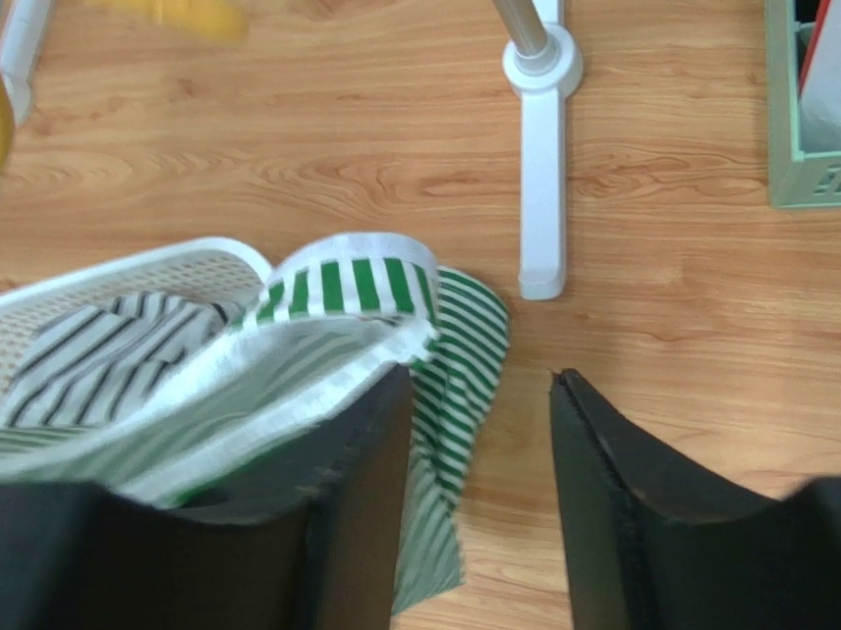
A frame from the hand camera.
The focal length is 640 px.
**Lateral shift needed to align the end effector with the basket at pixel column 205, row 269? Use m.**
That's 0.218 m to the left.

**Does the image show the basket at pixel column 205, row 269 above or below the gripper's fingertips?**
In the image, the basket at pixel column 205, row 269 is above the gripper's fingertips.

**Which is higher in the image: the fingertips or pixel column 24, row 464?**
In the image, the fingertips appear higher than pixel column 24, row 464.

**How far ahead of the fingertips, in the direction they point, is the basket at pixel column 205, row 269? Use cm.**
About 25.4 cm, forward only.

